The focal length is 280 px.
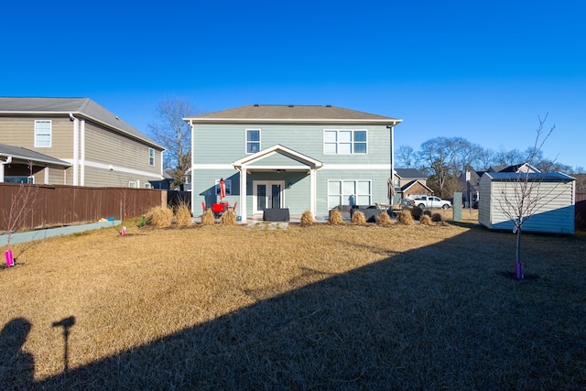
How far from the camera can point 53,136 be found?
1539cm

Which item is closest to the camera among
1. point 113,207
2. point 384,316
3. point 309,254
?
point 384,316

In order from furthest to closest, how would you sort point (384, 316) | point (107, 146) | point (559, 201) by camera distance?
point (107, 146), point (559, 201), point (384, 316)

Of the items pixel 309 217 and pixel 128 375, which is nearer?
pixel 128 375

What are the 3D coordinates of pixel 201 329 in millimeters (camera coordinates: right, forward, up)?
(-1012, 3125, -1485)

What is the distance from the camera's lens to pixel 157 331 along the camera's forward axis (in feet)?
10.2

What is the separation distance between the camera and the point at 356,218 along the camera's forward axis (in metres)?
12.7

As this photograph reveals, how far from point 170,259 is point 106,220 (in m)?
8.50

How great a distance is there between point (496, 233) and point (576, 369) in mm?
9758

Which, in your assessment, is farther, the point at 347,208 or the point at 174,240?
the point at 347,208

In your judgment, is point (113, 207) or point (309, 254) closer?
point (309, 254)

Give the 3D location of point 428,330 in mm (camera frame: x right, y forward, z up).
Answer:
(1494, 3111, -1489)

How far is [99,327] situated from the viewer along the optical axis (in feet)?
10.4

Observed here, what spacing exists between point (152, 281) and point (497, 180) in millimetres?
12415

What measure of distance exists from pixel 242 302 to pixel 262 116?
1405 cm

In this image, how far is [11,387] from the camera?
2254mm

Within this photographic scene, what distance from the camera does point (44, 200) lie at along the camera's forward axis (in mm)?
9906

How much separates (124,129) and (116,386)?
20.2m

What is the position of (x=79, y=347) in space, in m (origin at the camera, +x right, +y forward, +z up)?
(-2.12, 2.78, -1.50)

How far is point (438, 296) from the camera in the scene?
4.05m

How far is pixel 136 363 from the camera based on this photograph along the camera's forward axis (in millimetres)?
2547

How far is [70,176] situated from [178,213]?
7.67m

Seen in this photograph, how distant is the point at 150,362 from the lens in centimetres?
257
